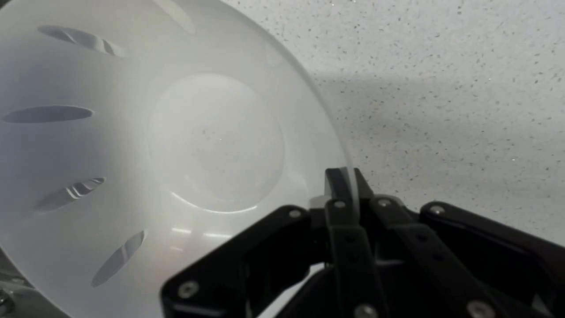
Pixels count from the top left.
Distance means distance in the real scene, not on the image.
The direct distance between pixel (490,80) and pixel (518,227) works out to 16 cm.
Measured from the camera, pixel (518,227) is 33 cm away.
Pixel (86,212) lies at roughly 22 cm from the camera.
